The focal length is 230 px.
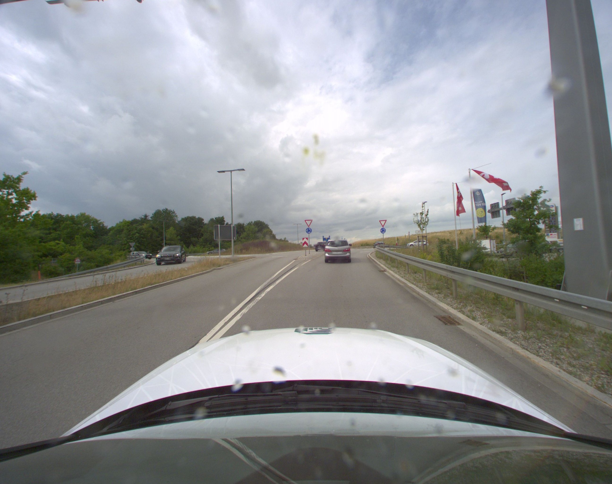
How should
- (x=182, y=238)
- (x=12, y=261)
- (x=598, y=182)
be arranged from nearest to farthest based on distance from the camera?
(x=598, y=182) → (x=12, y=261) → (x=182, y=238)

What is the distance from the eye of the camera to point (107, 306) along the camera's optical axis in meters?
5.59

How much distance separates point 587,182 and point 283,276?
343 inches

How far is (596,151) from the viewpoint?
388 centimetres

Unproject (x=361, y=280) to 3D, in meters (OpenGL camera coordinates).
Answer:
(1.94, -1.51, -8.70)

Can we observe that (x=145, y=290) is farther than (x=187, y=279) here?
No

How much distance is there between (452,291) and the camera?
19.0ft

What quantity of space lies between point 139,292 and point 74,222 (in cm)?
8398

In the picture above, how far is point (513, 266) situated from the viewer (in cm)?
1339

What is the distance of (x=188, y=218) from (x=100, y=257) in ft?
157

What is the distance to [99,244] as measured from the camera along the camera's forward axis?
205 ft

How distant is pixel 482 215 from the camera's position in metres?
25.5

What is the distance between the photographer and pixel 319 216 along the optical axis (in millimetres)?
22175

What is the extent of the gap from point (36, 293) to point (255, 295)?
8249 mm

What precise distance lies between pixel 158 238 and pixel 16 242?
52.7 m

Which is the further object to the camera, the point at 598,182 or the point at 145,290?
the point at 145,290

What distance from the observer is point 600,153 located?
12.7 ft

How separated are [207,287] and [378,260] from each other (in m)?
11.1

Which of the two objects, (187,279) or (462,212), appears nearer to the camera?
(187,279)

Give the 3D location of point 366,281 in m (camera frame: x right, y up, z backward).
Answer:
(2.04, -1.48, -8.33)

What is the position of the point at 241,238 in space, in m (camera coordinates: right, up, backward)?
(-21.55, 0.82, -72.20)

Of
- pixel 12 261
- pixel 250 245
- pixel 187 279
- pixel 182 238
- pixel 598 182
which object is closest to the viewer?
pixel 598 182

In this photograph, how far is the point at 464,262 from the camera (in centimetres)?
1680
